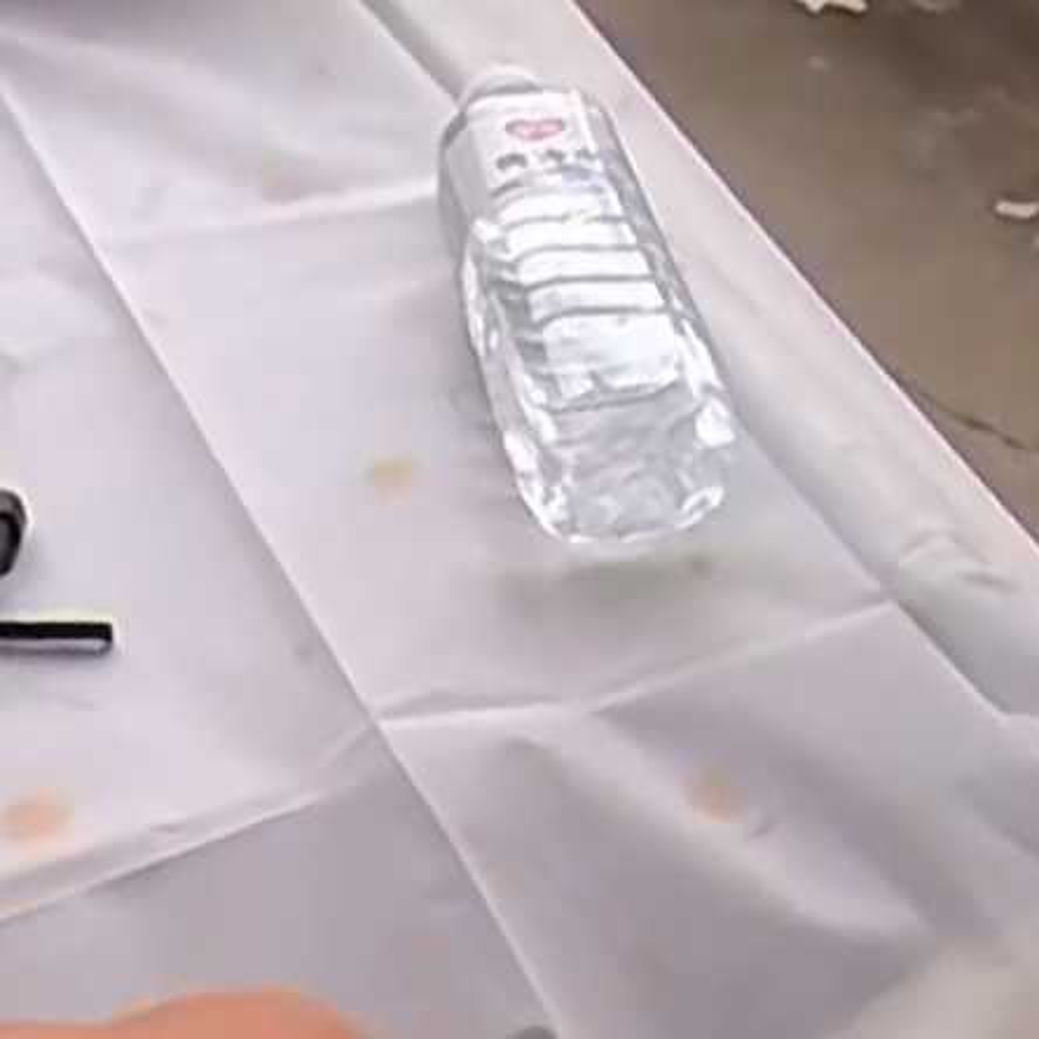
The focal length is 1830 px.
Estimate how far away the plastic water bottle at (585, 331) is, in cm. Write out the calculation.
Edge pixels: (500, 65), (657, 535)
True span ≈ 15.7 cm
Span in the image = √((657 − 500)² + (535 − 65)²) = 496 px
Distance = focal length × true span ÷ span in the image = 1830 × 15.7 ÷ 496 = 57.9 cm
